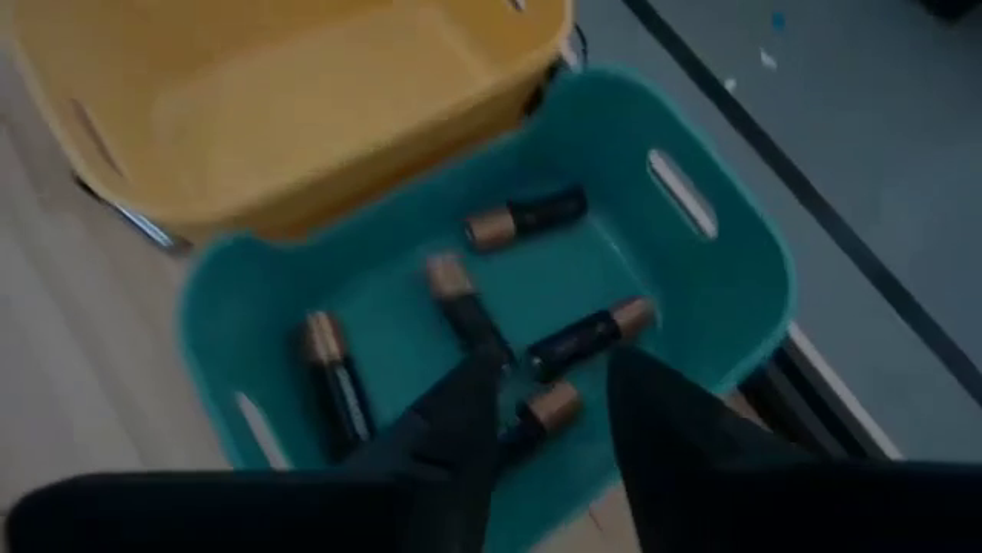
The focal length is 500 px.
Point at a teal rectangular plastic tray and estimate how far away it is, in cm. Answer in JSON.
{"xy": [686, 251], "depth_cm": 17.1}
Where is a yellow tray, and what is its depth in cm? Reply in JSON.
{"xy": [243, 114], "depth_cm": 19.6}
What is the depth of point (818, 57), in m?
1.485
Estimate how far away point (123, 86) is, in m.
0.169
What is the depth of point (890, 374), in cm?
113.7
